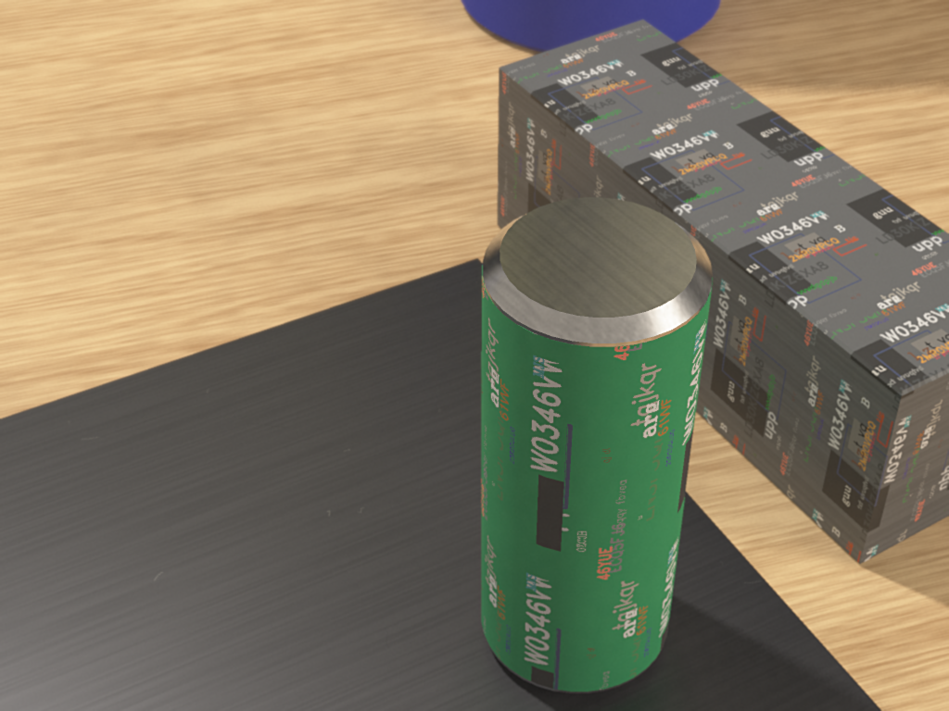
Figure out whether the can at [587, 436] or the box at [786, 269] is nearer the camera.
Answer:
The can
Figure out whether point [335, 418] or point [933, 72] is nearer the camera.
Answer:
Point [335, 418]
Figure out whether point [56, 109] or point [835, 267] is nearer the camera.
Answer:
Point [835, 267]
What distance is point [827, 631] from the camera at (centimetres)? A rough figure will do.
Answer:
44 centimeters
